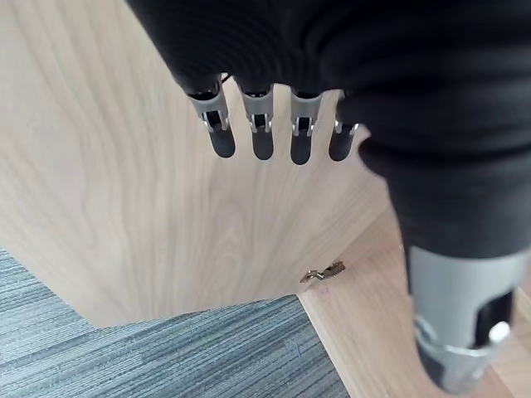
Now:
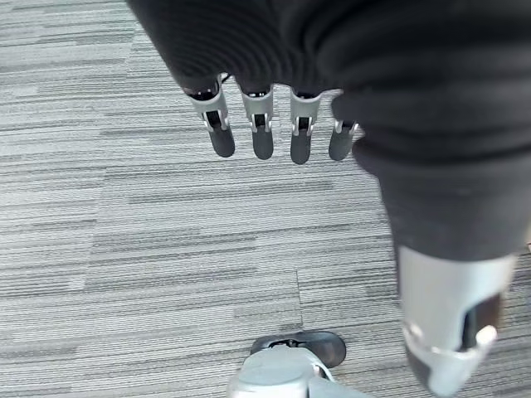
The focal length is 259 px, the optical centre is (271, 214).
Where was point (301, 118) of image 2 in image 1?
on the gripper
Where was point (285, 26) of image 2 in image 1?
on the gripper
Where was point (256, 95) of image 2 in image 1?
on the gripper
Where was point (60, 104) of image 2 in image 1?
out of view
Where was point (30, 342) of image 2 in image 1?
out of view
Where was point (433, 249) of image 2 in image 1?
on the gripper
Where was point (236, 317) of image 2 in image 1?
out of view
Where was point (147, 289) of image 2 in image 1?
out of view
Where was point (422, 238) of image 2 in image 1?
on the gripper
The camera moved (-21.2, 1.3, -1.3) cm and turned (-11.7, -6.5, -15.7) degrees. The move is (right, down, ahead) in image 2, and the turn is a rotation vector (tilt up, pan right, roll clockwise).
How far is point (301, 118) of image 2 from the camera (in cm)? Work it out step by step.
Match in image 1: it moves with the camera, so can't triangulate
Estimated depth ≈ 15.5 cm
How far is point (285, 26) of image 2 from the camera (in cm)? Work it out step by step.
Match in image 1: it moves with the camera, so can't triangulate
Estimated depth ≈ 6.1 cm
